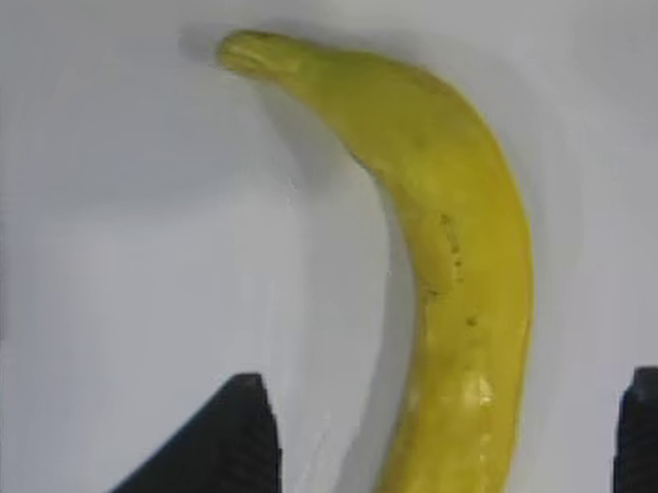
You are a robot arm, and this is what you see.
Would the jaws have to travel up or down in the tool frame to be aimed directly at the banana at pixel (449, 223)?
down
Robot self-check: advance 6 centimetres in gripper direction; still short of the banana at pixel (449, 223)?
yes
